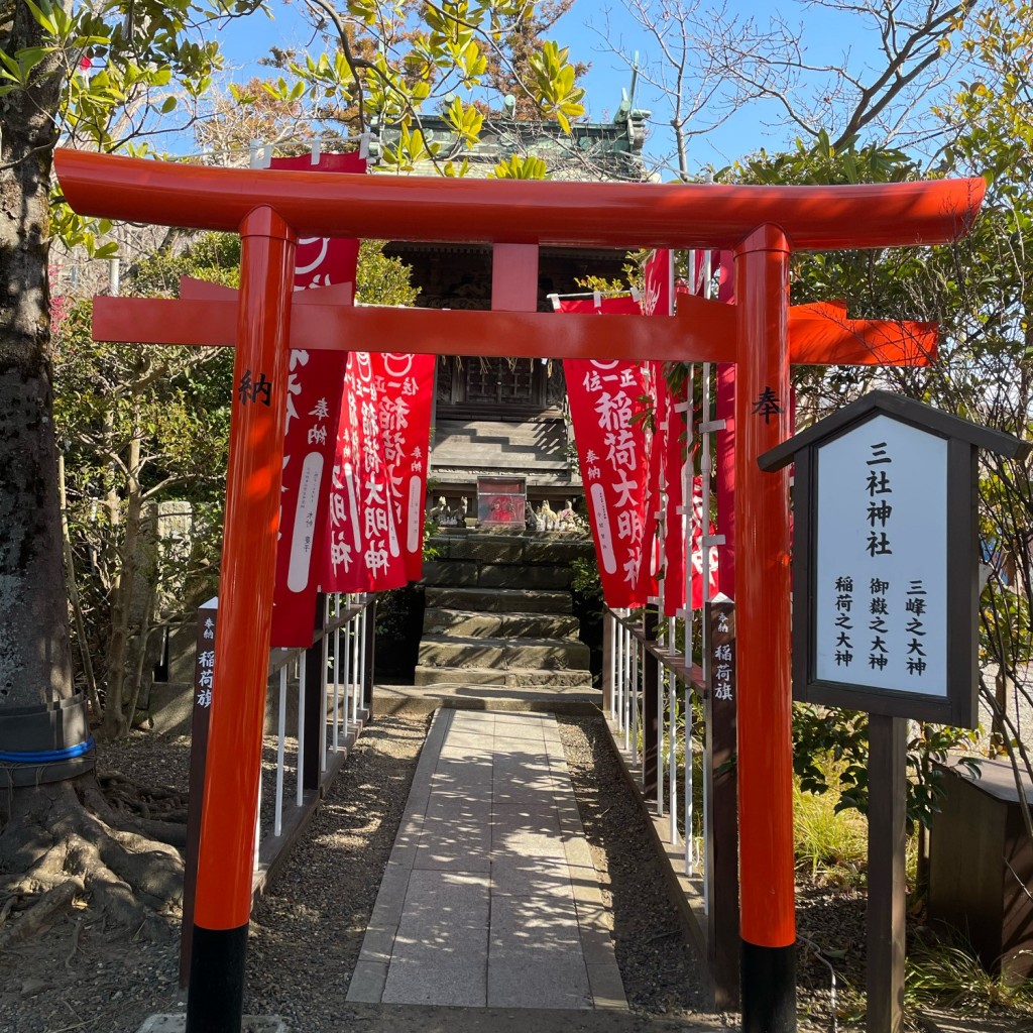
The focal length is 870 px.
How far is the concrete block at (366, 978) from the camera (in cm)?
329.7
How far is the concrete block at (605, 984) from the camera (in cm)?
334.5
